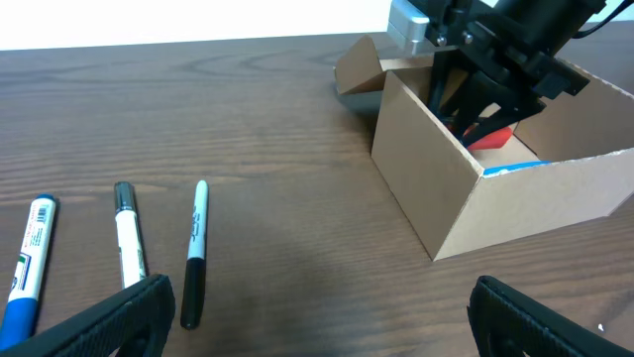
<question>Should the gripper move to the right or to the left in order to pull away from the white marker @ (194, 271)?</question>
<answer>right</answer>
<question>would the gripper's fingertips end up short of the blue-capped marker @ (18, 321) after going 3 cm forward?</question>
<answer>yes</answer>
<question>Seen in this image, does the box @ (472, 209) lie right or left of the gripper?</question>
<answer>right</answer>
<question>Which direction in the image should the blue-capped marker @ (18, 321) move to be in line with the gripper? Say right or left.</question>
<answer>right</answer>
